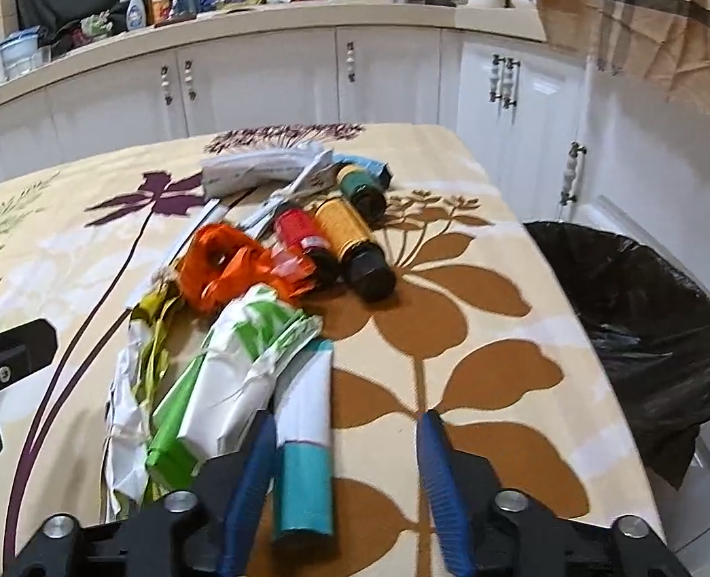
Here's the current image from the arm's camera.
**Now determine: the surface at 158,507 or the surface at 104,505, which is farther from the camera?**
The surface at 104,505

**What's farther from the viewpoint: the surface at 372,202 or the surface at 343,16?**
The surface at 343,16

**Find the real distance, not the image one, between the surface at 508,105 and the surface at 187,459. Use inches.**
36.8 inches

